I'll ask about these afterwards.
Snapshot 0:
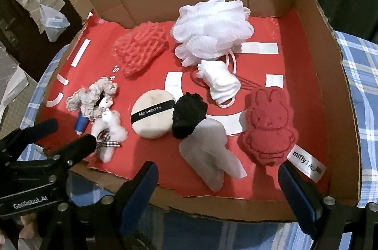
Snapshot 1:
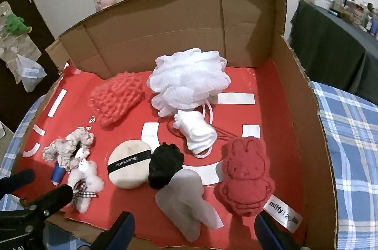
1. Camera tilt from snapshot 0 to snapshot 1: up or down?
up
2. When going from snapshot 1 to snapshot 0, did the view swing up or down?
down
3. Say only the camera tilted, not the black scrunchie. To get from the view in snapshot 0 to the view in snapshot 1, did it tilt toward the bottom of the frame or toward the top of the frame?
toward the top of the frame
